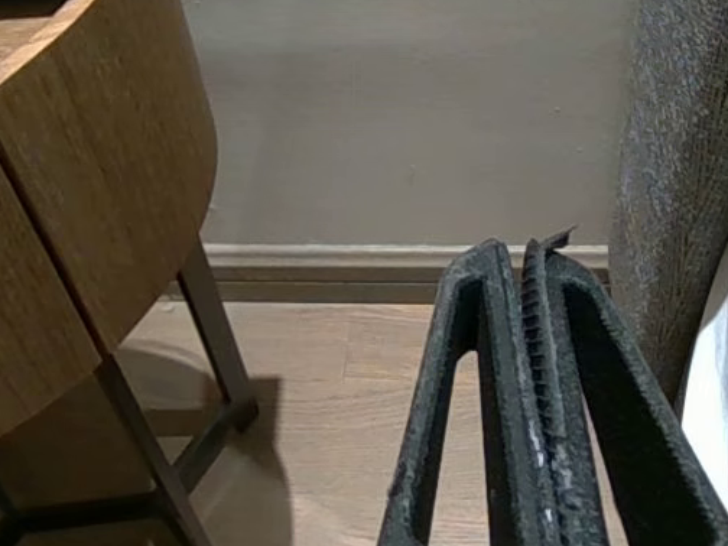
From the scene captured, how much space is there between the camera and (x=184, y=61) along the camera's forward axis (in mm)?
450

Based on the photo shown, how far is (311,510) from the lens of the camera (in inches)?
32.93

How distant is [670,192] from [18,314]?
304 mm

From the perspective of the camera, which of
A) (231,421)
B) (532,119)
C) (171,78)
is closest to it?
(171,78)

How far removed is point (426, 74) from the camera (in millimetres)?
736

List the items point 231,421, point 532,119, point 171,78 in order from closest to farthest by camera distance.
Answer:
point 171,78 < point 532,119 < point 231,421

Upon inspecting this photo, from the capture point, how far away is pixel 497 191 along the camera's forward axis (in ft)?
2.650

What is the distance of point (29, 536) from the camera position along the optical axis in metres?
0.847

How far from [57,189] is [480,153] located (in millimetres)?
461

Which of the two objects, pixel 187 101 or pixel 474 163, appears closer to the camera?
pixel 187 101

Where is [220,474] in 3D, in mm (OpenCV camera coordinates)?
(-133, 189, 874)

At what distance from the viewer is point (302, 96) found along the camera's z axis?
2.534 ft

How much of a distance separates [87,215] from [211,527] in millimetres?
503

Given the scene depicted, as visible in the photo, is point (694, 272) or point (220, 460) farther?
point (220, 460)

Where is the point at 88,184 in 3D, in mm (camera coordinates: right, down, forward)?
(-114, -36, 394)

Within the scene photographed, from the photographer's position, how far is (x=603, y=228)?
814mm

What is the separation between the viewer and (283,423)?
90.9 cm

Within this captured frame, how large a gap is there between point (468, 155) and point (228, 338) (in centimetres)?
26.4

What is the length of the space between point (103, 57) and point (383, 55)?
37.9cm

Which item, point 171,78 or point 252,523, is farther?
point 252,523

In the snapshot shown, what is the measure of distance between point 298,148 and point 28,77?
47.0 centimetres

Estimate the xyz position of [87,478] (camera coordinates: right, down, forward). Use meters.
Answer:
(-0.256, 0.192, 0.875)

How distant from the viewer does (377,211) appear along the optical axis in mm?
847
